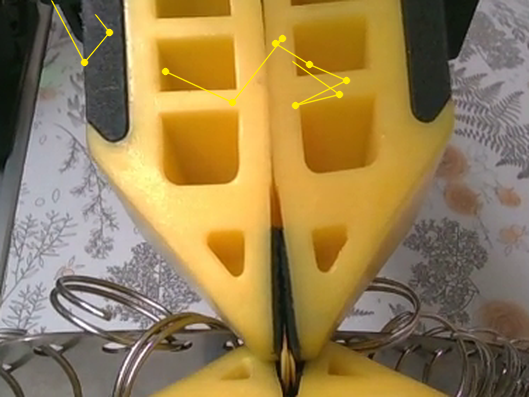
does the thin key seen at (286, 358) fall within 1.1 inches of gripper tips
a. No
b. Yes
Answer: b
